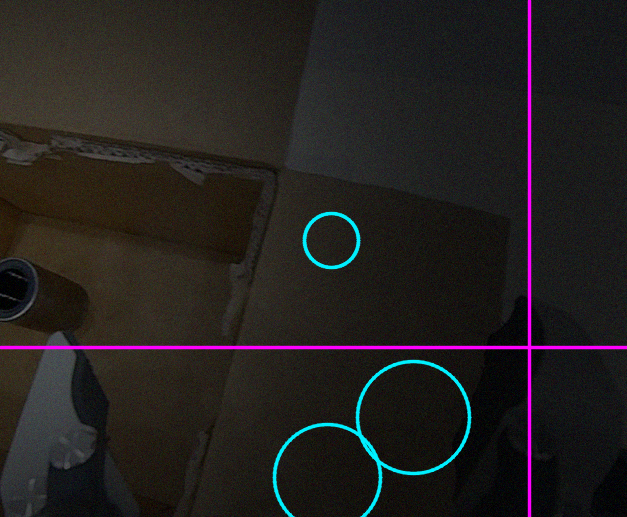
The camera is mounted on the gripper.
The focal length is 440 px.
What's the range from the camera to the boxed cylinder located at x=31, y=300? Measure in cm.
32.0 cm
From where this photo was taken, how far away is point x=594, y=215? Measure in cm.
37.2 cm
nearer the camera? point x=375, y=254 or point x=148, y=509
point x=375, y=254
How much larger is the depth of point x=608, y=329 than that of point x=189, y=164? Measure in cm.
9.4 cm
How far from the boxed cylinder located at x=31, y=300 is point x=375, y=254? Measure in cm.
26.7 cm
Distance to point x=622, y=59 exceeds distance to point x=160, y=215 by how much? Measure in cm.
82.4 cm
